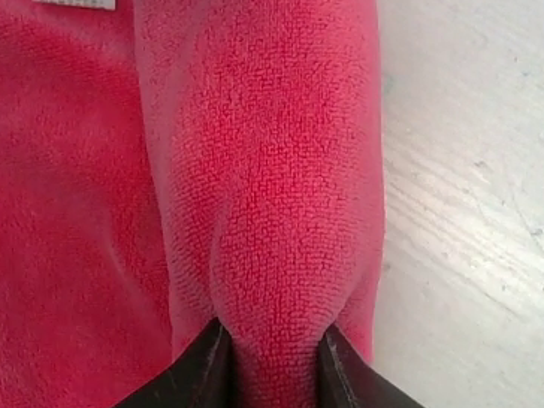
* **estimated depth of the point at x=212, y=68:** 0.14 m
* **additional distance the point at x=50, y=375 beyond the point at x=296, y=76:** 0.05 m
* **lens-to-point at x=253, y=340 distance:** 0.13 m
* **sensor-to-point at x=2, y=212 distance:** 0.19 m
* **range offset the point at x=456, y=368 behind the point at x=227, y=241:** 0.06 m
